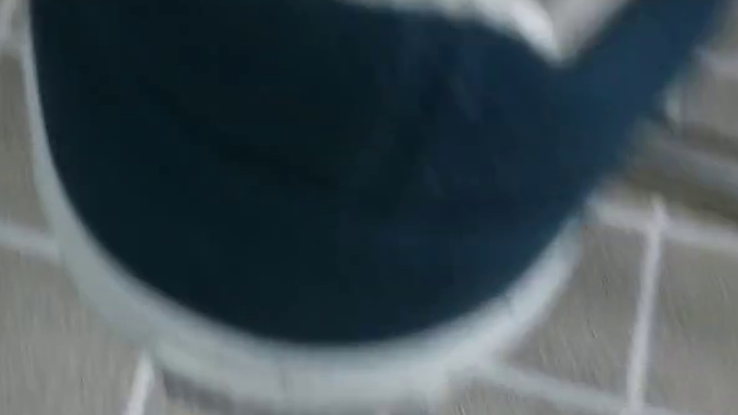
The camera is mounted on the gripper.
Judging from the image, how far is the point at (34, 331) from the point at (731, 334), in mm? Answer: approx. 149 mm
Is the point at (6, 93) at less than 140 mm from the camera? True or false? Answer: false
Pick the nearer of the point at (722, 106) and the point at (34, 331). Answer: the point at (34, 331)
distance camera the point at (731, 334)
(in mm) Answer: approx. 252 mm
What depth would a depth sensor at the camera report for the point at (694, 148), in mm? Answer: approx. 271 mm
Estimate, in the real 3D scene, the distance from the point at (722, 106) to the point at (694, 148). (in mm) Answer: approx. 14 mm
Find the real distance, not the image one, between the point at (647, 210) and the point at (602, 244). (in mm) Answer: approx. 14 mm
